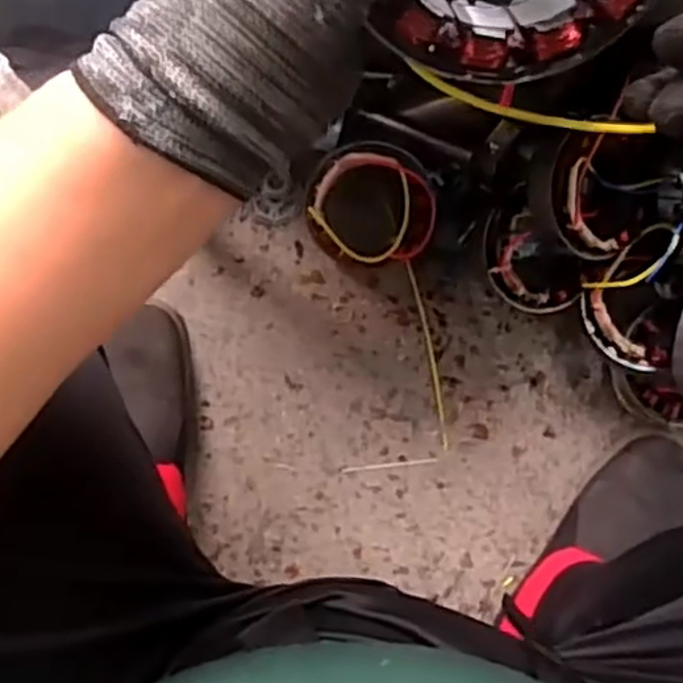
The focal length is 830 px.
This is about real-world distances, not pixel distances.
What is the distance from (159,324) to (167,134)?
0.545 m

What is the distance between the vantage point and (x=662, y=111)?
0.867 ft

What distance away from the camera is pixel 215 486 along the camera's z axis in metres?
0.793

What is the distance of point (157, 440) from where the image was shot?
0.712 meters

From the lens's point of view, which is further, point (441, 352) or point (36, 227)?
point (441, 352)

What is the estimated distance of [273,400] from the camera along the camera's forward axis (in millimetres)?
798

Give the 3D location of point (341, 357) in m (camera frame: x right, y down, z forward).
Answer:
(0.000, 0.013, 0.795)

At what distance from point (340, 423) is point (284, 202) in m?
0.216

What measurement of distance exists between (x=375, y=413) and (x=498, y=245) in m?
0.205

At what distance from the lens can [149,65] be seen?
225 mm

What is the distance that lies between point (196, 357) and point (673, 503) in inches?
18.23

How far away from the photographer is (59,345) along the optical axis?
26.6 centimetres

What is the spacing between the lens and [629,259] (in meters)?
0.714

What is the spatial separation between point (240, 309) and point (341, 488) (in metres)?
0.195

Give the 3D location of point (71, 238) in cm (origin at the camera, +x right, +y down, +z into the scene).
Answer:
(-7.8, -3.0, 24.0)

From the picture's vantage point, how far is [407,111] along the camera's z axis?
0.760 metres

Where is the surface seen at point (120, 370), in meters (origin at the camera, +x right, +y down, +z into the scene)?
(-0.189, 0.023, 0.717)

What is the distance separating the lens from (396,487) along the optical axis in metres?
0.807

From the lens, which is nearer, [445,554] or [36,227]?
[36,227]

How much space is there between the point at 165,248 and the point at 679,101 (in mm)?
170
